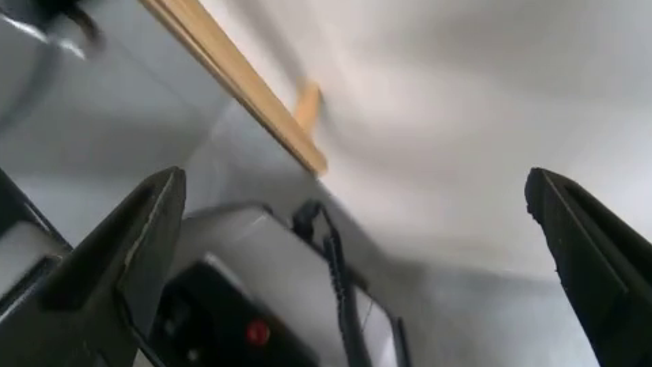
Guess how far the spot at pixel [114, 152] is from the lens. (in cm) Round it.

82 cm

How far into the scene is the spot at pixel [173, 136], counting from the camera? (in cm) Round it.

89 cm

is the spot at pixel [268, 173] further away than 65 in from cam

no

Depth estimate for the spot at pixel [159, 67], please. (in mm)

772 mm

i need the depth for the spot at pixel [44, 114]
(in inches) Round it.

27 in

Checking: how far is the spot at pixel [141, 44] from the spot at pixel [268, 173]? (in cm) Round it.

31 cm

